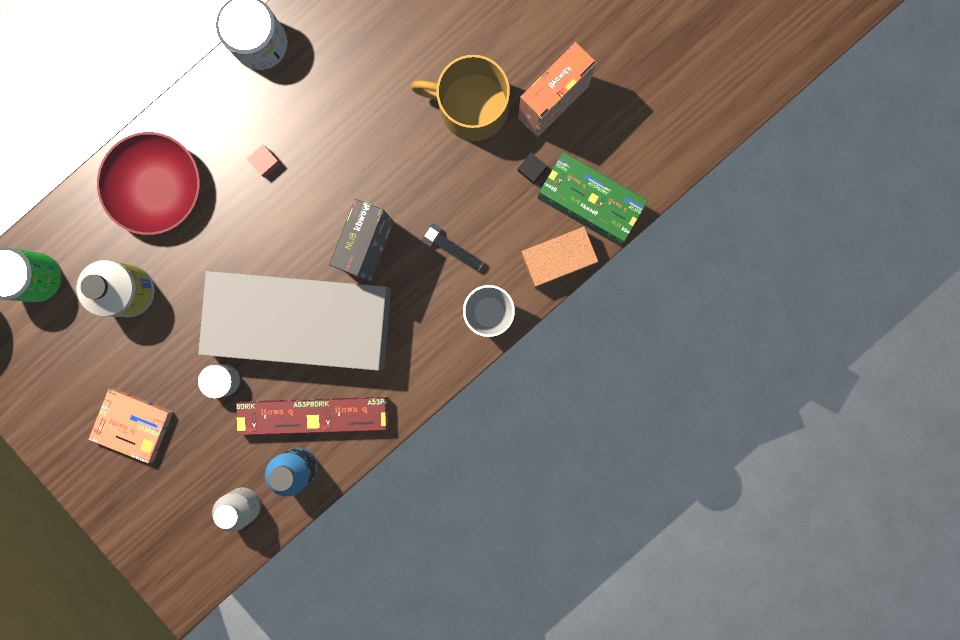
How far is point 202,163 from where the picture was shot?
179.0cm

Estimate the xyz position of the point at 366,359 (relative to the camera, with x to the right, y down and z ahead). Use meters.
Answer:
(-0.144, 0.050, 1.703)

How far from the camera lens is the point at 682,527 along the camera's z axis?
2607 millimetres

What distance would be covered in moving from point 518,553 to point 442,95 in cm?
114.2

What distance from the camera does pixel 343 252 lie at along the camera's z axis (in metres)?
1.62

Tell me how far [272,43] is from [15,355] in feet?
1.78

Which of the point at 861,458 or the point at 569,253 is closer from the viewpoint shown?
the point at 569,253

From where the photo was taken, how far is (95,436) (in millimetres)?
1758

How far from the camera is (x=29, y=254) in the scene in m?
1.70

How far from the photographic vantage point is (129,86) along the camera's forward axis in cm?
263.2

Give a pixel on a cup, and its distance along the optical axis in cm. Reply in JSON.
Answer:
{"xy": [488, 310], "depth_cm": 177.9}

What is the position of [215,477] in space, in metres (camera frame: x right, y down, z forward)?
(-0.352, 0.210, 1.785)

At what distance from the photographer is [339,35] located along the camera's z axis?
5.874ft

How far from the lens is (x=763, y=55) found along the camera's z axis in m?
1.78

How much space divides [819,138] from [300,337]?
132.7 cm

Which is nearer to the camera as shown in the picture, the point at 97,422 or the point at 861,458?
the point at 97,422

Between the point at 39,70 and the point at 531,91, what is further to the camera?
the point at 39,70

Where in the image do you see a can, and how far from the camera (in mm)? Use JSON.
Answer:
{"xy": [251, 33], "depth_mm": 1681}

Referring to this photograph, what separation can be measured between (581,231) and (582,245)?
0.02 metres
